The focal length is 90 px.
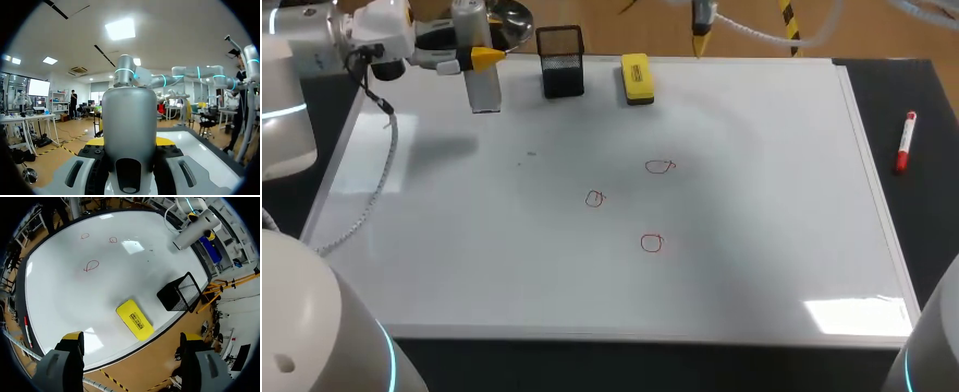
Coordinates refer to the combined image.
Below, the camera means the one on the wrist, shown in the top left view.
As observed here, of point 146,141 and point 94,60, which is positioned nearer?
point 146,141

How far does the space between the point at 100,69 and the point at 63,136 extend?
3.38 meters

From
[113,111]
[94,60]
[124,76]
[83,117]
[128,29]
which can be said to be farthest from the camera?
[83,117]

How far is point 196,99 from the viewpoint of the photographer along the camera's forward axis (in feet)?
13.09

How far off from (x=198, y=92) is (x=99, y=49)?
5.30 meters

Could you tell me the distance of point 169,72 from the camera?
3.90 meters

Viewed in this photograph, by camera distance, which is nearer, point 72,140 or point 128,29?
point 128,29

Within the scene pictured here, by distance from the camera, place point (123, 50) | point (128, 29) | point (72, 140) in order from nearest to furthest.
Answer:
1. point (128, 29)
2. point (72, 140)
3. point (123, 50)

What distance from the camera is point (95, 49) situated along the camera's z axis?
6.968ft

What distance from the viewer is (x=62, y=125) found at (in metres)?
2.67

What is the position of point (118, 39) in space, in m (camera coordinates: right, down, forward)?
(-0.352, -1.599, 1.807)

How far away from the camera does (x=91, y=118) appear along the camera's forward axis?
4701 mm

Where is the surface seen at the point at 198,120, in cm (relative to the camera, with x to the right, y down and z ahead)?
(287.1, 85.5, 280.3)

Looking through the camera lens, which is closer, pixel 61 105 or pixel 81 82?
pixel 61 105

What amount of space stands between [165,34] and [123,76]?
2079mm

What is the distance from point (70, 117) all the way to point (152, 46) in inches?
193.25

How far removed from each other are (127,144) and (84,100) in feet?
19.95

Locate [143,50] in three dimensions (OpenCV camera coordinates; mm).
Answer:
(370, -1589, 2390)

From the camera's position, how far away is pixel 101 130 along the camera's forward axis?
2.43 meters

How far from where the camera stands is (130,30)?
143.0 cm

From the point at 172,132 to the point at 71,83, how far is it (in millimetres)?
5487

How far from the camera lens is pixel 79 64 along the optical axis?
9.493 ft

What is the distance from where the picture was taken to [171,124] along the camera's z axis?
3242 mm
